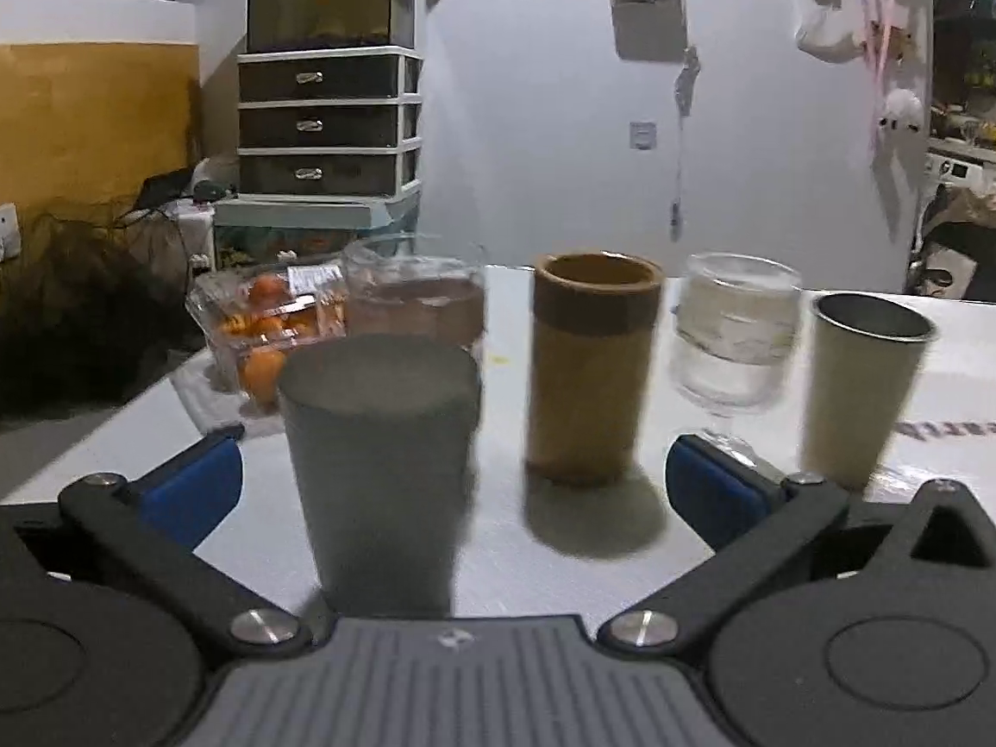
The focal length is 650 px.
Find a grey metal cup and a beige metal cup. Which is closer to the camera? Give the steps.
Grey metal cup: at (380, 413), depth ≈ 20.7 cm
Beige metal cup: at (869, 343), depth ≈ 29.1 cm
Comparison: 20.7 < 29.1
Closer: grey metal cup
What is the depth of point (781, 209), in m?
1.219
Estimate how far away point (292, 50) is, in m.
1.147
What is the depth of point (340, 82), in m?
1.122
